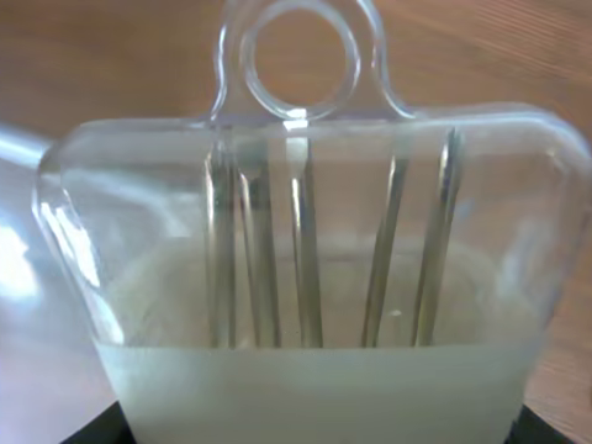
[request] In this picture, how far from the camera is the spot at pixel (429, 156)? I need it in inches. Answer in JSON.
[reply] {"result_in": 11.1}
[request] Quick one: depth of the spot at pixel (68, 244)? I need it in inches. Answer in JSON.
[reply] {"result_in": 12.1}
[request] does the spot at pixel (244, 27) sit further than 20 inches away from the lens
Answer in JSON.
[reply] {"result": false}
